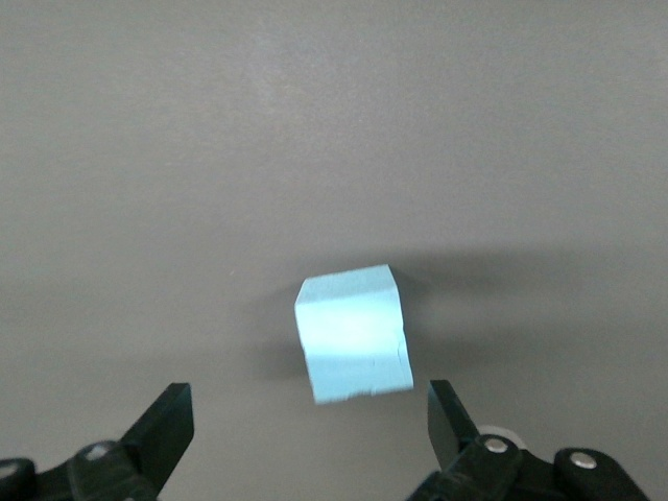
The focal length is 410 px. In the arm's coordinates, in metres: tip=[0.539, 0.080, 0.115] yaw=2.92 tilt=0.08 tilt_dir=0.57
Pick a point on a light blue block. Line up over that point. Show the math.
Light blue block: at (349, 310)
Spot straight below the gripper: (324, 353)
Gap right in the picture ≈ 0.014 m
Gap up in the picture ≈ 0.025 m
Picture right, in the arm's axes = (cos(yaw), sin(yaw)) = (cos(2.92), sin(2.92)) = (-0.976, 0.220)
Picture up, in the arm's axes = (-sin(yaw), cos(yaw)) = (-0.220, -0.976)
Move = gap right × picture right + gap up × picture up = 0.014 × (-0.976, 0.220) + 0.025 × (-0.220, -0.976) = (-0.019, -0.021) m
Target = tip + move = (0.539, 0.080) + (-0.019, -0.021) = (0.520, 0.059) m
Length of the move = √((-0.019)² + (-0.021)²) = 0.028 m
Lined up already (within 0.02 m)? 0.028 ≥ 0.02, so no
